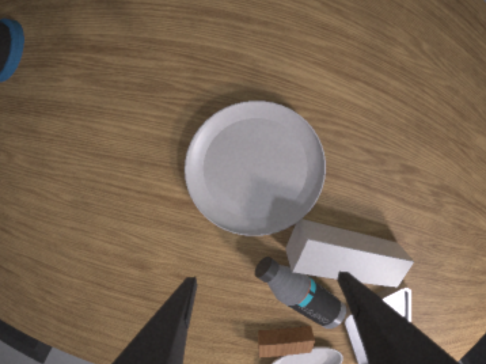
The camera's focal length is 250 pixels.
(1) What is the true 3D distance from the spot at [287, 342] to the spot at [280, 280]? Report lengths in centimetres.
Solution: around 14.9 cm
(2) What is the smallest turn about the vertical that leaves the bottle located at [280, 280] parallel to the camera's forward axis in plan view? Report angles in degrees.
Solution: around 45°
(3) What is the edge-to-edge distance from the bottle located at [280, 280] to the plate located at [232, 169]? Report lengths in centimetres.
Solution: around 3.0 cm
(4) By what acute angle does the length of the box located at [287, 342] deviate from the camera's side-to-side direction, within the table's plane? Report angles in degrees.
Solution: around 2°
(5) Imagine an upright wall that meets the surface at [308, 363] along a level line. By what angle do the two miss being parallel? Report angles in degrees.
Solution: around 88°
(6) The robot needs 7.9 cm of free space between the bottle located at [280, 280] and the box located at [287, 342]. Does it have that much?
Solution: nope
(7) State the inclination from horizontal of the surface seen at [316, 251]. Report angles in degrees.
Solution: around 0°
